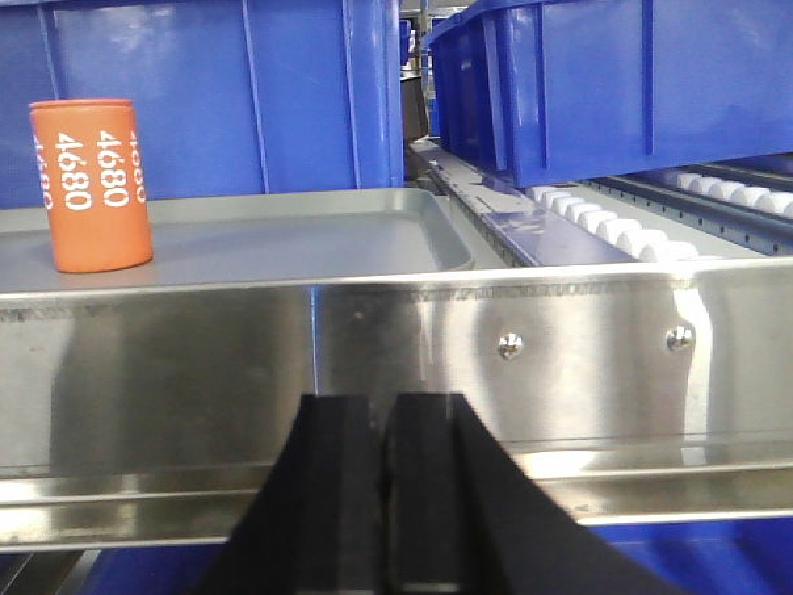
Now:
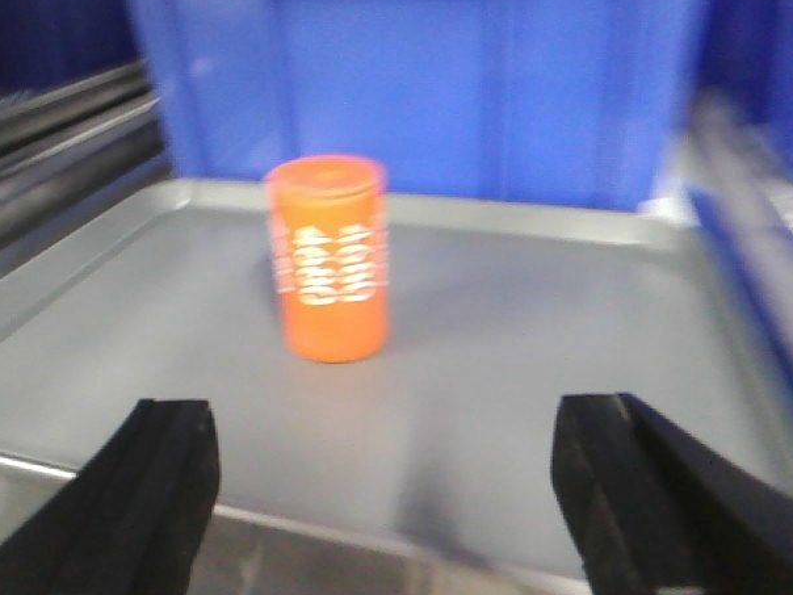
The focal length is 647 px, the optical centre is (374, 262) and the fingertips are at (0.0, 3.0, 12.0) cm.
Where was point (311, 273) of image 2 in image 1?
[67, 179]
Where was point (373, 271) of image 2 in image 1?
[125, 179]
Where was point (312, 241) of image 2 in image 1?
[64, 146]
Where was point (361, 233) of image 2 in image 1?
[112, 140]
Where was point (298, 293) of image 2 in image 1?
[58, 204]
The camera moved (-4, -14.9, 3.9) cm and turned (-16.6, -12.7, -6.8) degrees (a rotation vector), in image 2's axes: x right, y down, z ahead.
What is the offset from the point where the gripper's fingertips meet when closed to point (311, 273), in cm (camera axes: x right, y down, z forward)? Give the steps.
Match in image 1: (67, 179)
Lens distortion: small
Without the rotation = (67, 179) rotated by (16.6, 12.7, 6.8) degrees = (233, -39)
Parallax in y = -39 − 273 = -312 px
Pixels from centre = -39 − 262 = -301 px
Depth = (focal length × move down − pixels from centre × move ahead) / parallax = (647 × (-14.9) − (-301) × 3.9) / (-312) = (-9640.3 − (-1173.9)) / (-312) = -8466.4 / (-312) = 27.1 cm
Right of the camera = (x − centre x) × depth / focal length = (311 − 374) × 27.1 / 647 = -2.6 cm
Down from the camera = (y − centre y) × depth / focal length = (273 − 262) × 27.1 / 647 = 0.5 cm
Offset = (right, down, depth) − fingertips = (-2.6, 0.5, 27.1) − (0.0, 3.0, 12.0) = (-2.6, -2.5, 15.1) cm
Is that point where the fingertips would close? no
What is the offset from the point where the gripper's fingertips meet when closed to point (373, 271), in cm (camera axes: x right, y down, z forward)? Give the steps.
Match in image 1: (125, 179)
Lens distortion: small
Without the rotation = (125, 179) rotated by (16.6, 12.7, 6.8) degrees = (288, -36)
Parallax in y = -36 − 271 = -307 px
Pixels from centre = -36 − 262 = -298 px
Depth = (focal length × move down − pixels from centre × move ahead) / parallax = (647 × (-14.9) − (-298) × 3.9) / (-307) = (-9640.3 − (-1162.2)) / (-307) = -8478.1 / (-307) = 27.6 cm
Right of the camera = (x − centre x) × depth / focal length = (373 − 374) × 27.6 / 647 = 0.0 cm
Down from the camera = (y − centre y) × depth / focal length = (271 − 262) × 27.6 / 647 = 0.4 cm
Offset = (right, down, depth) − fingertips = (0.0, 0.4, 27.6) − (0.0, 3.0, 12.0) = (0.0, -2.6, 15.6) cm
Is that point where the fingertips would close? no
